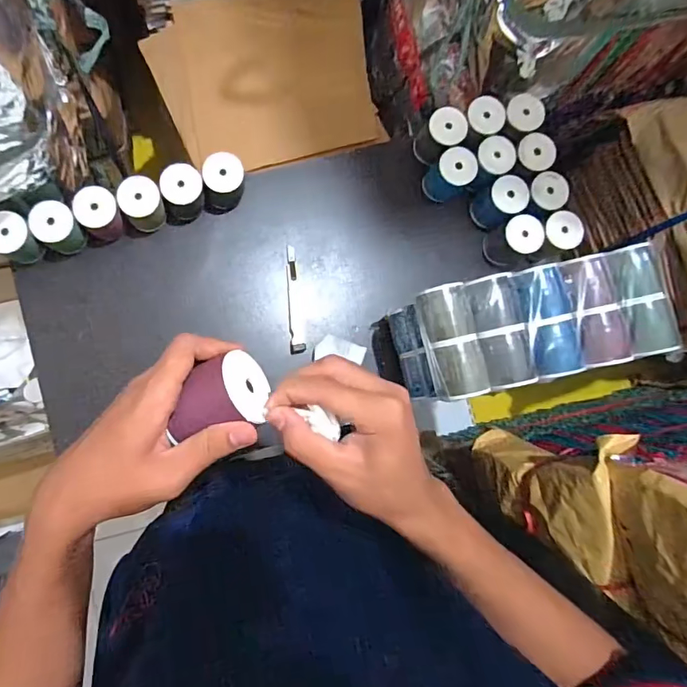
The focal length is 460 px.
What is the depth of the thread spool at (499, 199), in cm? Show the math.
Edge pixels: (470, 218), (528, 185)
True size ≈ 9.8 cm
Size in pixels = √((528 - 470)² + (218 - 185)²) = 67 px
Depth = focal length · true size / size in pixels = 460 · 9.8 / 67 = 67.3 cm
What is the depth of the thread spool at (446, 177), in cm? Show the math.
Edge pixels: (427, 198), (472, 152)
True size ≈ 9.5 cm
Size in pixels = √((472 - 427)² + (198 - 152)²) = 64 px
Depth = focal length · true size / size in pixels = 460 · 9.5 / 64 = 68.3 cm
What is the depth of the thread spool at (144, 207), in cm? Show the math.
Edge pixels: (140, 175), (140, 232)
True size ≈ 8.1 cm
Size in pixels = 232 - 175 = 57 px
Depth = focal length · true size / size in pixels = 460 · 8.1 / 57 = 65.4 cm
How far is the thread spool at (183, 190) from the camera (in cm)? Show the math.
Edge pixels: (181, 162), (181, 224)
True size ≈ 8.8 cm
Size in pixels = 224 - 162 = 62 px
Depth = focal length · true size / size in pixels = 460 · 8.8 / 62 = 65.3 cm
